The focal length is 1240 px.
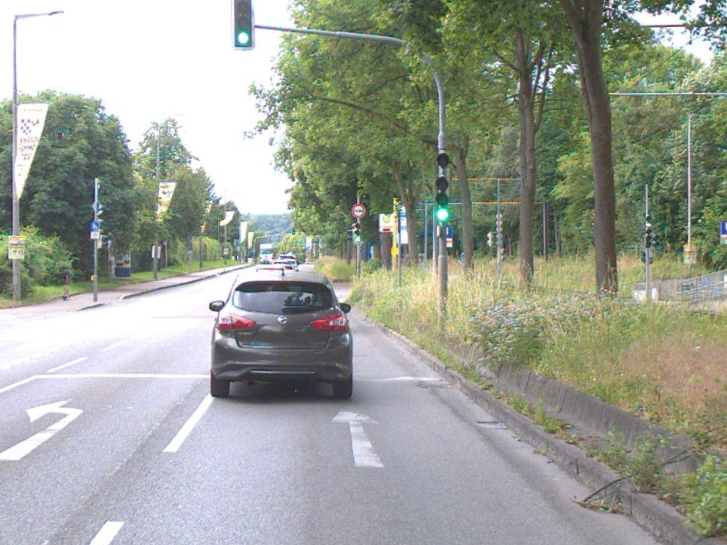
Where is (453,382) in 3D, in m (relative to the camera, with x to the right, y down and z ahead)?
(1.30, 1.51, 17.97)

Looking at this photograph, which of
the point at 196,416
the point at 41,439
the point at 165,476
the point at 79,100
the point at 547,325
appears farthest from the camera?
the point at 79,100

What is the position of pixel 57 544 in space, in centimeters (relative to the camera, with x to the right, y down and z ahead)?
(-172, 146, 693)

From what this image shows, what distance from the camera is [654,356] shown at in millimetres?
11104

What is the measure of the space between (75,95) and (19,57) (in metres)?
16.7

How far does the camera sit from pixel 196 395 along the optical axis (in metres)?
15.6

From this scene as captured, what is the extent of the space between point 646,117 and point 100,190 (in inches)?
1256

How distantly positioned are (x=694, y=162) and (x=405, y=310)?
38657 millimetres

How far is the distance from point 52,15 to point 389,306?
71.0ft

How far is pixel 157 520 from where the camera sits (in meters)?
7.72

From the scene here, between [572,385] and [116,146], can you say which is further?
[116,146]

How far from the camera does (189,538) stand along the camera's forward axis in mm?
7248

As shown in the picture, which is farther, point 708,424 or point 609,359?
point 609,359

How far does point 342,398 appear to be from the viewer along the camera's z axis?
593 inches

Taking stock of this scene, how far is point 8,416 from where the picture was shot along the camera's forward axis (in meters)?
13.1

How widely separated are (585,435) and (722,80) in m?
54.5

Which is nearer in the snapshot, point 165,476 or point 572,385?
point 165,476

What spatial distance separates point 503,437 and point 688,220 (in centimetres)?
5201

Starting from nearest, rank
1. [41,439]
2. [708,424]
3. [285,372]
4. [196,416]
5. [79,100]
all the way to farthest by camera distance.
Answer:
[708,424], [41,439], [196,416], [285,372], [79,100]

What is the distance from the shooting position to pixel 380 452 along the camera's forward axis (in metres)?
10.9

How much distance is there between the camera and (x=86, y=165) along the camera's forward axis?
62644 millimetres

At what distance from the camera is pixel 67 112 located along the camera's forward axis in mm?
64759

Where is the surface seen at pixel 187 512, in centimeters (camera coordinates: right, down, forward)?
(-114, 148, 799)
